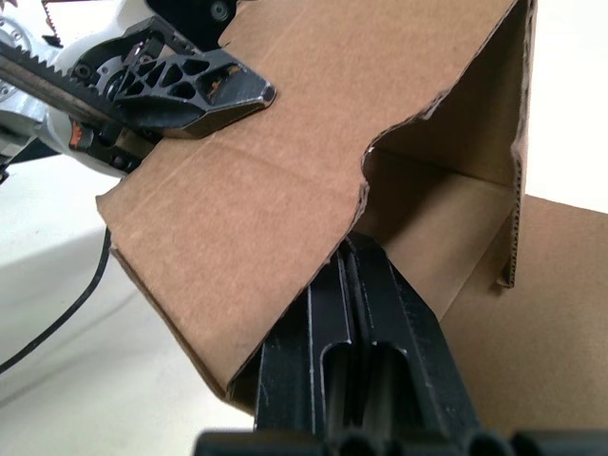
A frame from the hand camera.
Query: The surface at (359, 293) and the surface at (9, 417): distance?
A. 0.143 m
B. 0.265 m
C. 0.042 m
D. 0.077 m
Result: B
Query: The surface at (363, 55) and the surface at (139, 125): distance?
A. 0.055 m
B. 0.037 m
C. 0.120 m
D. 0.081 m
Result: D
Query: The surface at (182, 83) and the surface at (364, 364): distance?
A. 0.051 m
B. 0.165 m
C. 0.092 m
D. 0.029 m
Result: C
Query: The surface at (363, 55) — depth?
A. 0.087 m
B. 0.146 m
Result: A
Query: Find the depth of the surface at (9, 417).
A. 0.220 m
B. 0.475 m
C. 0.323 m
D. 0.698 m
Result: A
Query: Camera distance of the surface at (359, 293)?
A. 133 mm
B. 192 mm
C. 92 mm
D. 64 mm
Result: D
